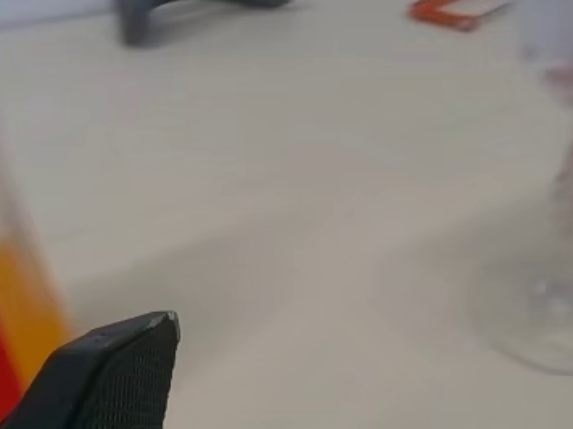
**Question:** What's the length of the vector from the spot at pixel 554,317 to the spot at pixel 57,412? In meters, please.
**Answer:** Approximately 0.213 m

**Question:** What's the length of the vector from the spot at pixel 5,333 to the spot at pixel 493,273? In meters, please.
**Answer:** Approximately 0.184 m

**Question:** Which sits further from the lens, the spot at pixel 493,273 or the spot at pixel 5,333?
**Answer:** The spot at pixel 493,273

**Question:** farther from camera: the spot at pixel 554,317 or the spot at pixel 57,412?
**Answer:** The spot at pixel 554,317

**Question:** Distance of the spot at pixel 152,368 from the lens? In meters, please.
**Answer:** Approximately 0.091 m

